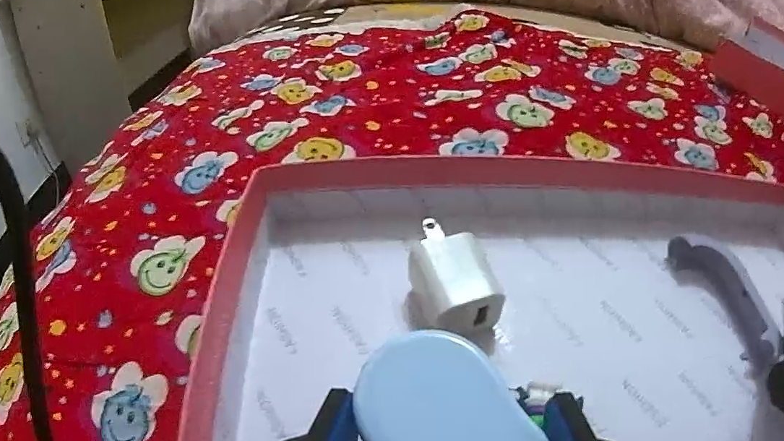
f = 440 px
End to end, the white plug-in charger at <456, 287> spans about 47 millimeters.
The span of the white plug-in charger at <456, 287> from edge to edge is 28 millimeters.
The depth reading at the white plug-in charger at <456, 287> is 147 millimeters.
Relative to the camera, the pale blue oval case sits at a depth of 110 millimeters.
